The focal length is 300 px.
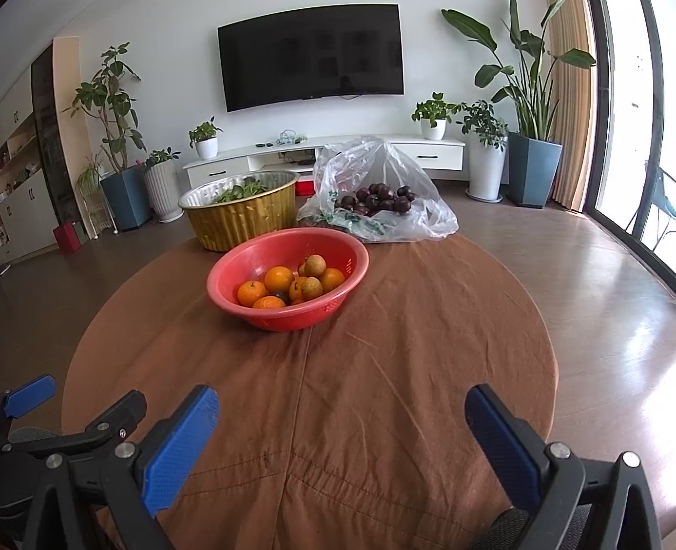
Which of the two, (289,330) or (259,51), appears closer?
(289,330)

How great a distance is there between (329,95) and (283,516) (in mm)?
2319

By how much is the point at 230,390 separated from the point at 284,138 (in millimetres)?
2163

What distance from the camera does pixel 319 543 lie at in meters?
0.142

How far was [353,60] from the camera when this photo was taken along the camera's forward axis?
69.47 inches

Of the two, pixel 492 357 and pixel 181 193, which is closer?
pixel 492 357

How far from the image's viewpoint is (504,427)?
0.073 m

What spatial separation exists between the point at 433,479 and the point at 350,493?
0.210 feet

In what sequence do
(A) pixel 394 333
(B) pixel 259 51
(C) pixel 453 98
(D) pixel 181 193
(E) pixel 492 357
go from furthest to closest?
(D) pixel 181 193
(C) pixel 453 98
(B) pixel 259 51
(A) pixel 394 333
(E) pixel 492 357

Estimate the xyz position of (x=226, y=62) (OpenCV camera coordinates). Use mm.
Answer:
(-836, -1633, 1740)

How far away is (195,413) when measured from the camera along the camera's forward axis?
8.6 centimetres

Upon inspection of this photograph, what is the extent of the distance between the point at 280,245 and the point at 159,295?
0.218 metres

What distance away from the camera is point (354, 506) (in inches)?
6.56

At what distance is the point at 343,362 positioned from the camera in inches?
11.49

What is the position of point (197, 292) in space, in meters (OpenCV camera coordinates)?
(-0.215, 0.023, 0.420)

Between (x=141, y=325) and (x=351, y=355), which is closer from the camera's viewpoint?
(x=351, y=355)

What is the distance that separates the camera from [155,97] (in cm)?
184.1

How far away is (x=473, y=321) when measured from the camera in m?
0.326

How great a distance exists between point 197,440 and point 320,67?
2334mm

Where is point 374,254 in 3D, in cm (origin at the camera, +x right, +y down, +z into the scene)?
(5.8, -3.3, 47.3)

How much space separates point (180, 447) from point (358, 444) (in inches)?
6.99

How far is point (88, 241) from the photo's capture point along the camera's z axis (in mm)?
2260

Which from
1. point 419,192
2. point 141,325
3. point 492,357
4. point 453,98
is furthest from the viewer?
point 453,98
